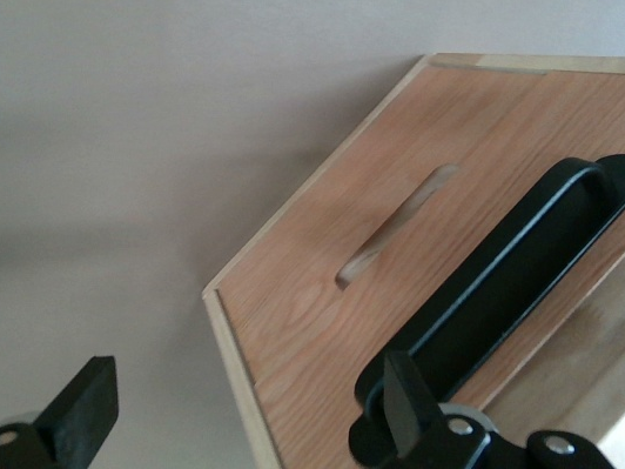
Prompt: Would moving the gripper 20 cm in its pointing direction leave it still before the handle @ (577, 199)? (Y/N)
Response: N

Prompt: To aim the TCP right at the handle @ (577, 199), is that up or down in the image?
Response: up

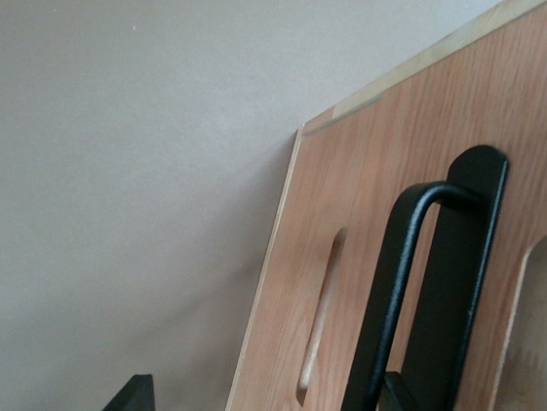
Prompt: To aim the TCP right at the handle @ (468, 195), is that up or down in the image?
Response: up

